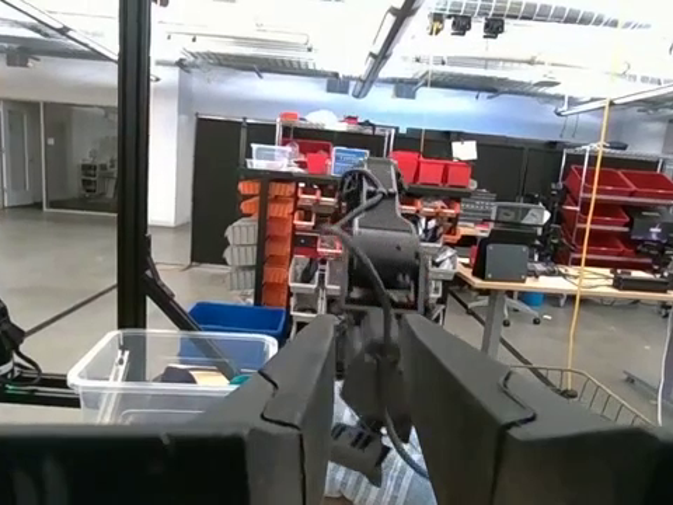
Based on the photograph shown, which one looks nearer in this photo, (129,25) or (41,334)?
(129,25)

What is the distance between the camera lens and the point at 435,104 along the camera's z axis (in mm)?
5411

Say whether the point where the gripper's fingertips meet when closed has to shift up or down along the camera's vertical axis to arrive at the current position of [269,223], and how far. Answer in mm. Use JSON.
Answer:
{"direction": "up", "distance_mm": 200}

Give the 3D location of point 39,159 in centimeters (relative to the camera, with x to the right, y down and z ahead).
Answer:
(-356.9, -112.3, 529.0)

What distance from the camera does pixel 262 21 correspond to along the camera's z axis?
457.7cm

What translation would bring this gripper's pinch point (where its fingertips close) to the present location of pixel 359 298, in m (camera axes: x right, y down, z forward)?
(0.014, 0.023, 0.310)

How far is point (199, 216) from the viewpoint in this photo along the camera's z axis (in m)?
4.797

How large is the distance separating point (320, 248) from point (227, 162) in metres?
2.678

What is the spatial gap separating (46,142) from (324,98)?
337.5 cm

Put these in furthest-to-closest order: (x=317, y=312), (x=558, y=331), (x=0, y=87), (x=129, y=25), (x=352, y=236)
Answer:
(x=0, y=87)
(x=558, y=331)
(x=317, y=312)
(x=129, y=25)
(x=352, y=236)

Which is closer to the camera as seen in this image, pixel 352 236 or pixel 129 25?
pixel 352 236

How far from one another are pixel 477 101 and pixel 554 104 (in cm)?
89.6

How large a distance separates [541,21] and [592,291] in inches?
113.81

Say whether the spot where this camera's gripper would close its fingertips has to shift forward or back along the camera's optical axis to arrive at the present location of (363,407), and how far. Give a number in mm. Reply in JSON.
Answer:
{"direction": "forward", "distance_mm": 268}

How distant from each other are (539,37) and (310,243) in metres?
3.551

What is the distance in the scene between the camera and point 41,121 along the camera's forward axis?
17.119 feet

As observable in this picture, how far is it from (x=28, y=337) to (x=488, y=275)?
2941 millimetres

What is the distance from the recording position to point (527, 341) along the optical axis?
3636mm

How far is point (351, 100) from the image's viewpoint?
5.428 meters

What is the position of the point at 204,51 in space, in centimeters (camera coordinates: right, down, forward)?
(-154.7, -234.6, 521.5)

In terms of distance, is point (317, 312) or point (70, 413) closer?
point (70, 413)

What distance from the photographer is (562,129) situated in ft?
17.736

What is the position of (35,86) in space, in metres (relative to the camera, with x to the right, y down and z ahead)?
(-3.496, -1.932, 5.105)

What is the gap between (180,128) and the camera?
5.394m

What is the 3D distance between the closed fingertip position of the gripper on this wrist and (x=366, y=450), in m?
0.354

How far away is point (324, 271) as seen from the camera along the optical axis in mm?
2441

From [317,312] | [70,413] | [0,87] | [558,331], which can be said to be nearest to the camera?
[70,413]
